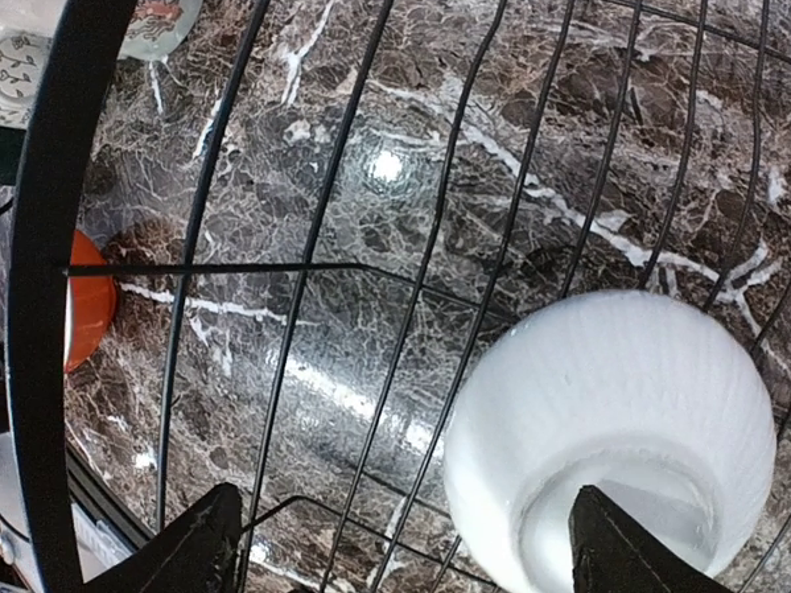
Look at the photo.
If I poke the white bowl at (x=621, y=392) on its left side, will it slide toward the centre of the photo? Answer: no
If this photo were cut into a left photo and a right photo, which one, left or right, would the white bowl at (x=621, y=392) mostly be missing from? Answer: left
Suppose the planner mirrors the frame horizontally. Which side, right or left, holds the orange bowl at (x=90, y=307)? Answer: right
